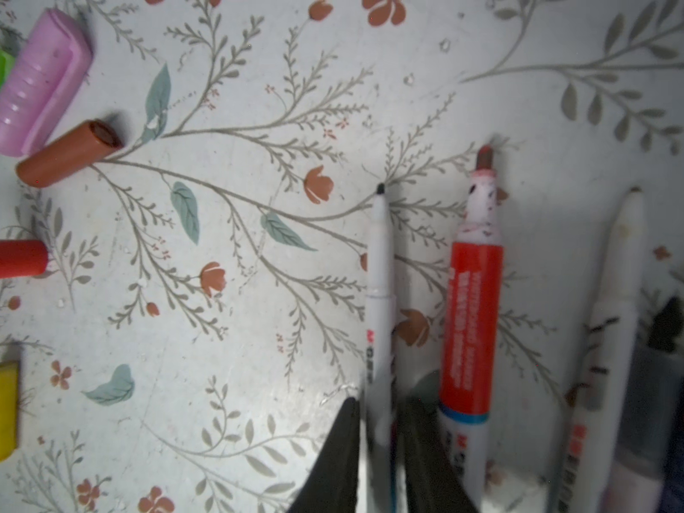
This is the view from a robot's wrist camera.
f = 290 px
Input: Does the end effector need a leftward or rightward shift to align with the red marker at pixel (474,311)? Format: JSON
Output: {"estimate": "right"}
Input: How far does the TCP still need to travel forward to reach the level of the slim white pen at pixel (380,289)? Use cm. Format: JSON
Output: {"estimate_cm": 1.4}
